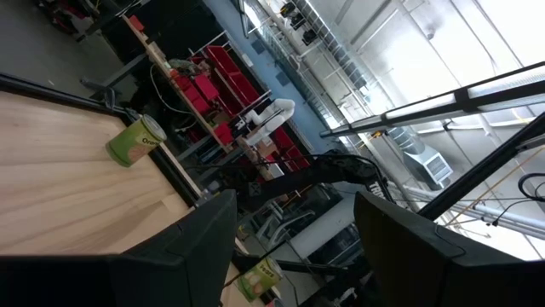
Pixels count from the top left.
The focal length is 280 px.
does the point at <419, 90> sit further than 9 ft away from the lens yes
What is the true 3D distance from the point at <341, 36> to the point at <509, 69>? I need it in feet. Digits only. 6.6
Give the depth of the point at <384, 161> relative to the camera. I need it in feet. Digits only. 14.4
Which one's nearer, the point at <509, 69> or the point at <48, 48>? point at <509, 69>
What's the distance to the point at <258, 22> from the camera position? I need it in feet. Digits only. 15.6
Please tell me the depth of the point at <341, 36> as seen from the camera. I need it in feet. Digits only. 12.2
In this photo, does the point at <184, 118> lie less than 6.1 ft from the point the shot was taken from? no
